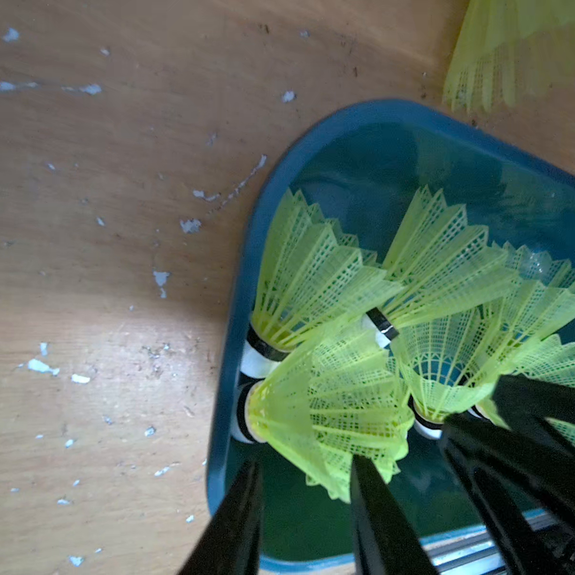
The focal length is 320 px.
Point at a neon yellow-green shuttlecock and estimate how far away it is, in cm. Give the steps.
Pixel: (454, 274)
Edges: (412, 199), (456, 312)
Apparent size = √((456 − 412)² + (312 − 199)²) = 121 px
Physical size ≈ 5.8 cm
Depth = focal length × physical size / apparent size = 320 × 5.8 / 121 = 15.3 cm
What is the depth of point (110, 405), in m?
0.152
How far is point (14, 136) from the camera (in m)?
0.117
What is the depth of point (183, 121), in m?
0.135
